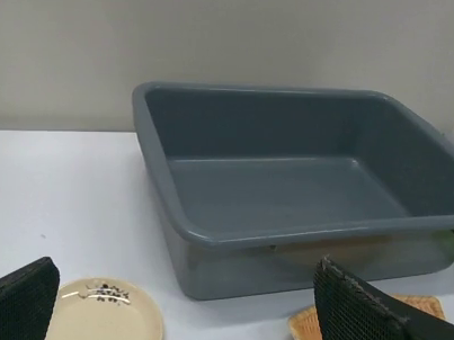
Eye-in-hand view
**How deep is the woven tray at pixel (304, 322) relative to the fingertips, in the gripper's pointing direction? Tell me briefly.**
16.5 cm ahead.

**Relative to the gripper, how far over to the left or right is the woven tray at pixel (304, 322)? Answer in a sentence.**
It's 13.5 cm right.

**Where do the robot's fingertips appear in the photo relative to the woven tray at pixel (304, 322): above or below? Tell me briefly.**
In the photo, the robot's fingertips are above the woven tray at pixel (304, 322).

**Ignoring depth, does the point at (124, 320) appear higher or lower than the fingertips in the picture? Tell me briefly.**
In the picture, the point at (124, 320) appears lower than the fingertips.

